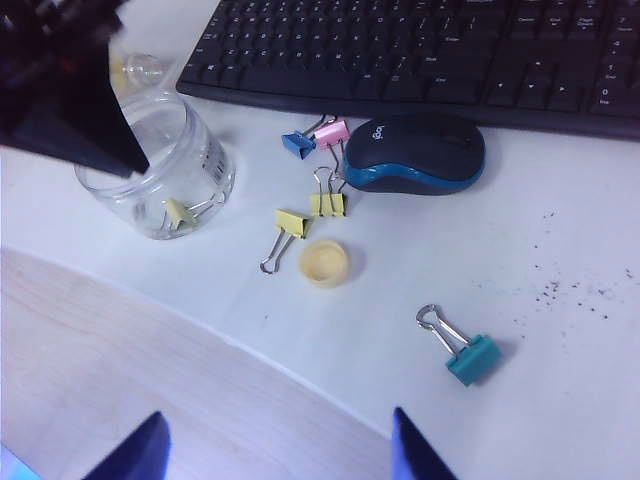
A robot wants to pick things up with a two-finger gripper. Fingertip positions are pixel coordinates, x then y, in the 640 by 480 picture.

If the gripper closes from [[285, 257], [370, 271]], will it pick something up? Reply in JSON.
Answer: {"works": true}

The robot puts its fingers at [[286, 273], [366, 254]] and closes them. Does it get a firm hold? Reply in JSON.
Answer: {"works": true}

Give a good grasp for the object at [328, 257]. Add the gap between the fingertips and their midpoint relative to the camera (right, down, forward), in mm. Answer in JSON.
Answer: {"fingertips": [[293, 288], [357, 243]], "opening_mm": 54, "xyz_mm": [0, 19, 309]}

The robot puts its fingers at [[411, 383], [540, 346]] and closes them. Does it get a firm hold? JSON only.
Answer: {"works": true}

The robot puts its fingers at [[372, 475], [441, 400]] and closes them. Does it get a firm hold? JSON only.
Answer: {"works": false, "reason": "misses"}

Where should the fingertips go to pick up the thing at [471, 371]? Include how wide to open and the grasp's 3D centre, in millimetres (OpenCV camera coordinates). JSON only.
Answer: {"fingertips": [[432, 417], [513, 309]], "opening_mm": 75, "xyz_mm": [81, 67, 248]}

